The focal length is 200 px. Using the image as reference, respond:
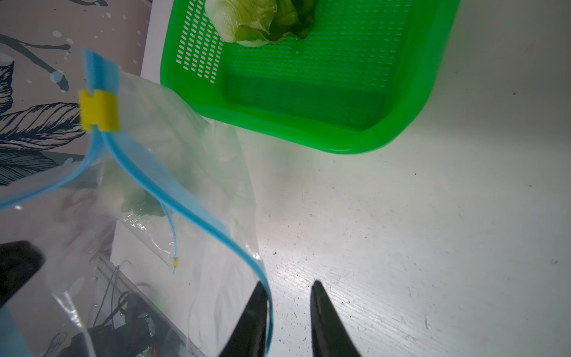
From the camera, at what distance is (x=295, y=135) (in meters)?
0.20

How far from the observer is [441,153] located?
0.22m

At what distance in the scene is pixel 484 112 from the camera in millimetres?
204

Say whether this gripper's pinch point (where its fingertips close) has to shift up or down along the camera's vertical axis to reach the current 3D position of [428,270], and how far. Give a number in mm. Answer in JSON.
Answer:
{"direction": "down", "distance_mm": 45}

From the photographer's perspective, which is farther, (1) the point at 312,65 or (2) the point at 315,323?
(1) the point at 312,65

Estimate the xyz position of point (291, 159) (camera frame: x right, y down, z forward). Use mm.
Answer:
(7, -25, 309)

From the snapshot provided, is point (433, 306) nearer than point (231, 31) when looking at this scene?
Yes

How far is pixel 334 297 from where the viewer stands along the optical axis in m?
0.27

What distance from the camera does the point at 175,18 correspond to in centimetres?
31.5

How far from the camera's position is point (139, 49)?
59.8 centimetres

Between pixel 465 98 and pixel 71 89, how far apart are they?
792mm

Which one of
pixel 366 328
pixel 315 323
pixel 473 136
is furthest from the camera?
pixel 366 328

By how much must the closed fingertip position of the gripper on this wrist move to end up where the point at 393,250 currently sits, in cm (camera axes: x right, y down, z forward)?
(12.5, 3.1, 14.1)

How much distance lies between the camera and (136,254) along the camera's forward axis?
50.7 centimetres

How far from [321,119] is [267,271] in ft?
0.77

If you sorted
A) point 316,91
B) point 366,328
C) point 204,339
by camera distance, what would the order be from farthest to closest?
point 204,339
point 316,91
point 366,328

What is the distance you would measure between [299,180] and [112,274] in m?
0.62

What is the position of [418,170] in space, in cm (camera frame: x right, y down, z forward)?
(15.1, -0.6, 22.8)

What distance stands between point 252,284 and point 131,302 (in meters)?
0.39

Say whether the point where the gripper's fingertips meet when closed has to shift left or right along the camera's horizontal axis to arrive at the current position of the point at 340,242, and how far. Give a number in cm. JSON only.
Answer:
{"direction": "right", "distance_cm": 7.2}

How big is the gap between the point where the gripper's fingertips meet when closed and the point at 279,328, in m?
0.26

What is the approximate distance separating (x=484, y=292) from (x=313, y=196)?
198 millimetres

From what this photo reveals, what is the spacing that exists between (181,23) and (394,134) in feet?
1.19

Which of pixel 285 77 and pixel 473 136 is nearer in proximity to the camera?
pixel 473 136

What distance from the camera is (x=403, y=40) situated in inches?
9.51

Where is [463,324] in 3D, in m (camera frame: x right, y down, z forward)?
(0.179, 0.140, 0.203)

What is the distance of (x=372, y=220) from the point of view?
9.80 inches
